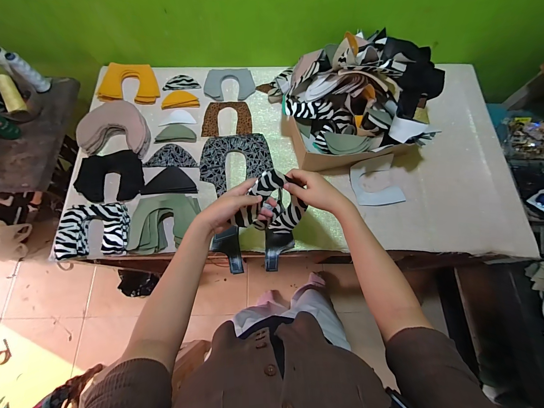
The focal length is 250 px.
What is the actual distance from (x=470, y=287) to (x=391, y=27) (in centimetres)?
99.5

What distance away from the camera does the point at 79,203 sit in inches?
24.58

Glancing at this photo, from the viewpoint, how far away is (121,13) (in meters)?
0.661

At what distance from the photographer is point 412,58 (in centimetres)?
58.8

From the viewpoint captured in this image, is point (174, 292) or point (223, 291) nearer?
point (174, 292)

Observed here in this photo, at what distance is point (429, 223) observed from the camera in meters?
0.635

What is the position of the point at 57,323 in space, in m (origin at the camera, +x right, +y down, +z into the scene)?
(-1.036, 0.576, 1.196)

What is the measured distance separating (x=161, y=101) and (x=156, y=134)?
11.8 cm

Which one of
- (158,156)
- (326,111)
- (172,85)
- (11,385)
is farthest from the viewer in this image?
(11,385)

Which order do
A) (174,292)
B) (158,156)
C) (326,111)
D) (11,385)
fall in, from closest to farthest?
(174,292) < (326,111) < (158,156) < (11,385)

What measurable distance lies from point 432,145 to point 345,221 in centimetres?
46.6

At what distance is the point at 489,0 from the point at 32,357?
216.0cm

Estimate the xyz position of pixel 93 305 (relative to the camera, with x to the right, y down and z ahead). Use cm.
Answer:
(-89.7, 51.3, 124.9)

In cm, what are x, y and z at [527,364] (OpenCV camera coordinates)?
(65.4, 41.2, 63.5)

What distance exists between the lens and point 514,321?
0.672 m

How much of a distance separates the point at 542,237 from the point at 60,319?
190.3cm

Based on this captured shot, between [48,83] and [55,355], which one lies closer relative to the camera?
[48,83]

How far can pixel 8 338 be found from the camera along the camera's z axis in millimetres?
1170

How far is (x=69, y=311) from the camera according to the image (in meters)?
1.208

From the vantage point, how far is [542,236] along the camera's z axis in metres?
0.685

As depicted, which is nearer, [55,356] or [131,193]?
[131,193]

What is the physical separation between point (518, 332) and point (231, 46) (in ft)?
3.752

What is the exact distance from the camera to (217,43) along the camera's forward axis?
2.469 ft
